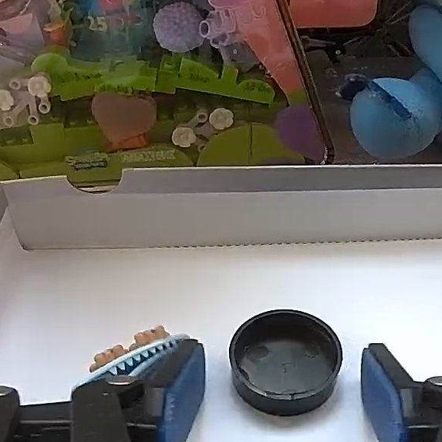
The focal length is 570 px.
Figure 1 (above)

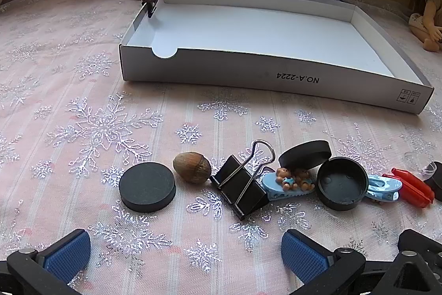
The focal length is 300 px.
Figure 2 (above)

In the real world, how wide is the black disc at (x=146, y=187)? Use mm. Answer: Edge to edge, the black disc at (x=146, y=187) spans 33 millimetres.
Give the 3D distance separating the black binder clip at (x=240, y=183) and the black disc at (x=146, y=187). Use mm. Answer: The real-world distance between the black binder clip at (x=240, y=183) and the black disc at (x=146, y=187) is approximately 54 millimetres.
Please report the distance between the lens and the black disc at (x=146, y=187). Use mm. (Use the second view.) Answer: Measured from the camera, the black disc at (x=146, y=187) is 169 millimetres away.
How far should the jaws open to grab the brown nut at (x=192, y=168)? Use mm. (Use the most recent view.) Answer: The width across the brown nut at (x=192, y=168) works out to 22 millimetres.
